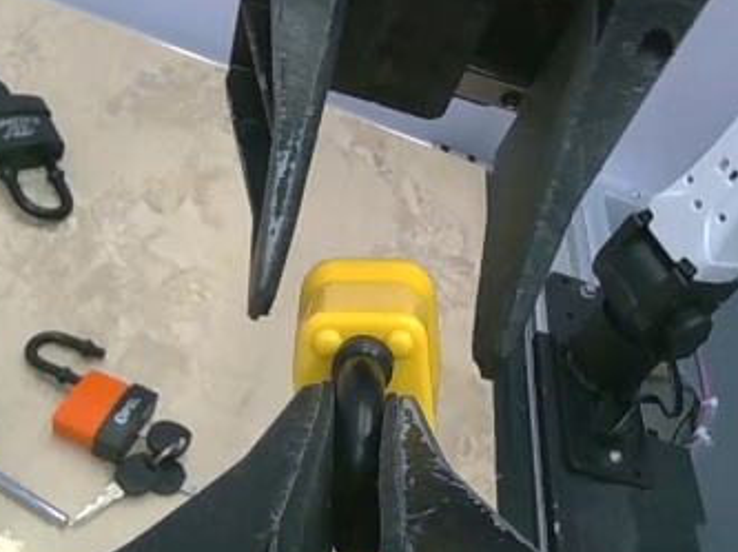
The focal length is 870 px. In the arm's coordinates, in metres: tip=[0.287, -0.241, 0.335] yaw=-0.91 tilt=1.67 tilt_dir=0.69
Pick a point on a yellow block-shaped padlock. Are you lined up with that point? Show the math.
Yellow block-shaped padlock: pixel (351, 298)
Spot straight below the gripper: (358, 409)
Error right in the picture ≈ -0.004 m
Error up in the picture ≈ 0.019 m
Picture right, in the arm's axes = (cos(yaw), sin(yaw)) = (cos(-0.91), sin(-0.91)) = (0.614, -0.790)
Picture up, in the arm's axes = (-sin(yaw), cos(yaw)) = (0.790, 0.614)
Move = error right × picture right + error up × picture up = -0.004 × (0.614, -0.790) + 0.019 × (0.790, 0.614) = (0.013, 0.015) m
Goal = tip + move = (0.287, -0.241) + (0.013, 0.015) = (0.300, -0.226) m
Length of the move = √(0.013² + 0.015²) = 0.01985 m
Lined up (within 0.02 m)? 0.01985 < 0.02, so yes
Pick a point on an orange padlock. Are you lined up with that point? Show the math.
Orange padlock: pixel (105, 413)
Spot straight below the gripper: (358, 409)
Error right in the picture ≈ -0.054 m
Error up in the picture ≈ 0.201 m
Picture right, in the arm's axes = (cos(yaw), sin(yaw)) = (cos(-0.91), sin(-0.91)) = (0.614, -0.790)
Picture up, in the arm's axes = (-sin(yaw), cos(yaw)) = (0.790, 0.614)
Move = error right × picture right + error up × picture up = -0.054 × (0.614, -0.790) + 0.201 × (0.790, 0.614) = (0.126, 0.166) m
Goal = tip + move = (0.287, -0.241) + (0.126, 0.166) = (0.413, -0.075) m
Length of the move = √(0.126² + 0.166²) = 0.208 m
Lined up (within 0.02 m)? 0.208 ≥ 0.02, so no
